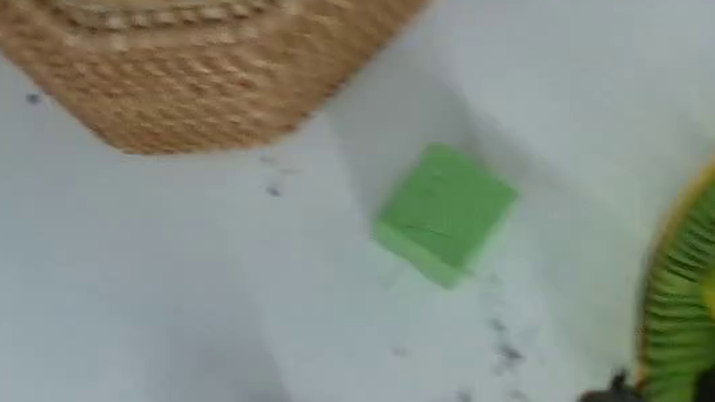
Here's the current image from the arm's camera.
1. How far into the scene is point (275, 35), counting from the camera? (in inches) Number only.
13.7
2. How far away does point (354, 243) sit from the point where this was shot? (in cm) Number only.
45.4
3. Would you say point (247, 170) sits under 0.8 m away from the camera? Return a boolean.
true
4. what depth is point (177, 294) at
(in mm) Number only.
448
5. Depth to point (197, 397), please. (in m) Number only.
0.438
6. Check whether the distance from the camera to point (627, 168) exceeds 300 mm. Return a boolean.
true
